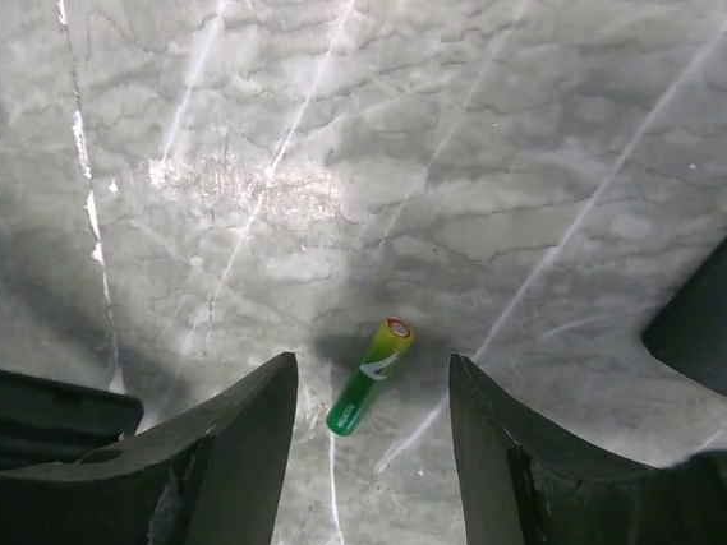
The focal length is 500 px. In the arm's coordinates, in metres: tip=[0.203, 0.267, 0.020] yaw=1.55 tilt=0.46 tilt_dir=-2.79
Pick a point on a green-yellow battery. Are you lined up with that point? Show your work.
Green-yellow battery: at (392, 341)
Going straight down, the gripper lands at: (370, 365)
Error right in the picture ≈ 0.006 m
Error up in the picture ≈ 0.007 m
Picture right, in the arm's axes = (cos(yaw), sin(yaw)) = (cos(1.55), sin(1.55)) = (0.021, 1.000)
Picture up, in the arm's axes = (-sin(yaw), cos(yaw)) = (-1.000, 0.021)
Move = error right × picture right + error up × picture up = 0.006 × (0.021, 1.000) + 0.007 × (-1.000, 0.021) = (-0.007, 0.006) m
Goal = tip + move = (0.203, 0.267) + (-0.007, 0.006) = (0.196, 0.273) m
Distance to move = √((-0.007)² + 0.006²) = 0.009 m
Lined up (within 0.02 m)? 0.009 < 0.02, so yes
